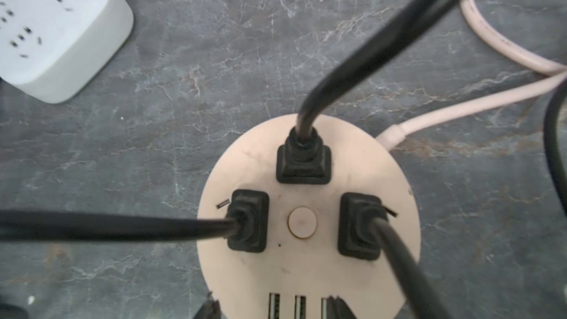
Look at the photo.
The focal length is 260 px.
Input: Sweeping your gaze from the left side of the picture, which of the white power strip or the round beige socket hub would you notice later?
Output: The round beige socket hub.
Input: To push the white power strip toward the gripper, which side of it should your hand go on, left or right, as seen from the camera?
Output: Left.
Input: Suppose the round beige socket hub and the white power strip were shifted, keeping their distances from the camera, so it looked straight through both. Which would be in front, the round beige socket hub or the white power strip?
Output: The round beige socket hub.
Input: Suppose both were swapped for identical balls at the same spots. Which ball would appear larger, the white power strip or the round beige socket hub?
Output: The round beige socket hub.
